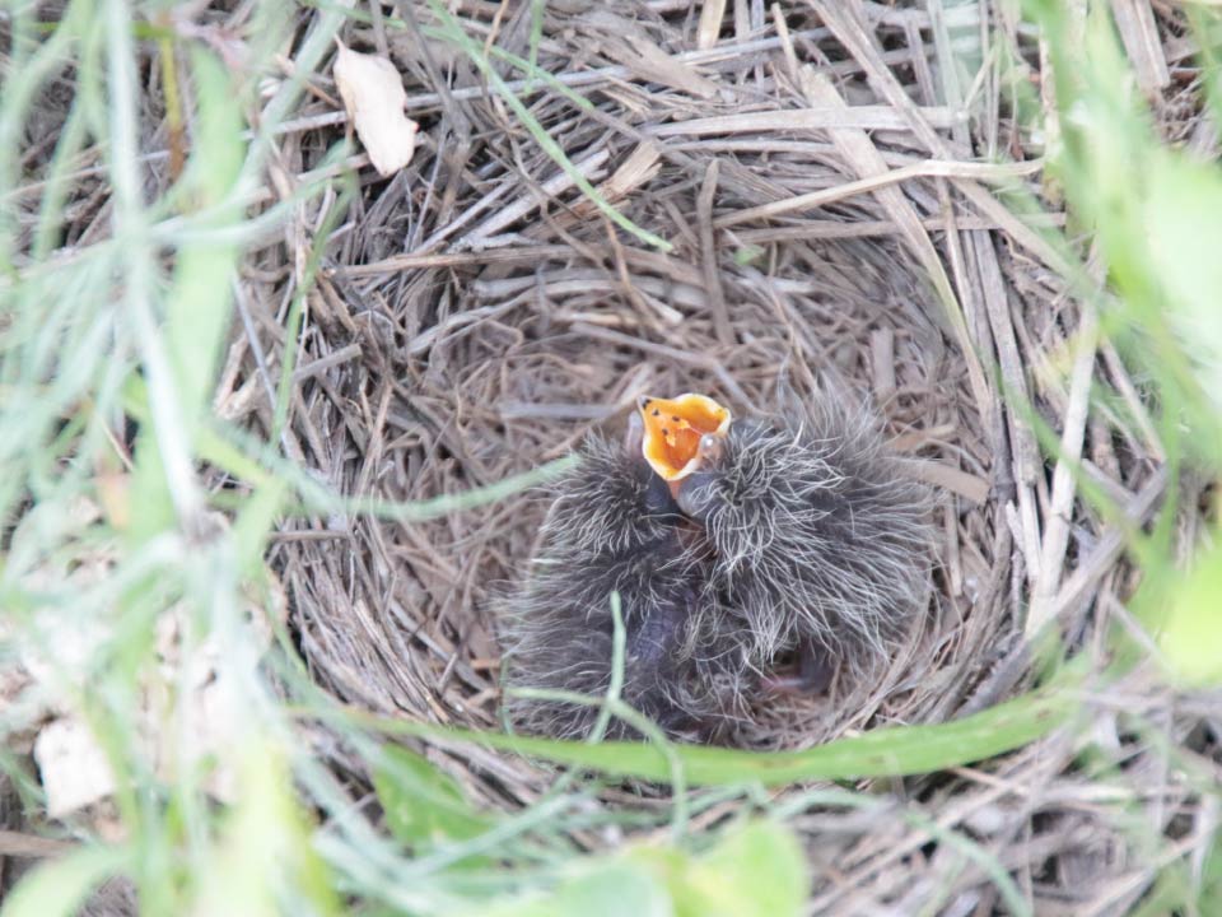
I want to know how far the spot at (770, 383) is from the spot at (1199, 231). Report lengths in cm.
9.3
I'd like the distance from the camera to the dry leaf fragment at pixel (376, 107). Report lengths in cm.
18.6
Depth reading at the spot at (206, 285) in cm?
14.8
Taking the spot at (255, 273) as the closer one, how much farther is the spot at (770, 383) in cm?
4.2
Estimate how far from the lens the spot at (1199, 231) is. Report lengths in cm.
13.1
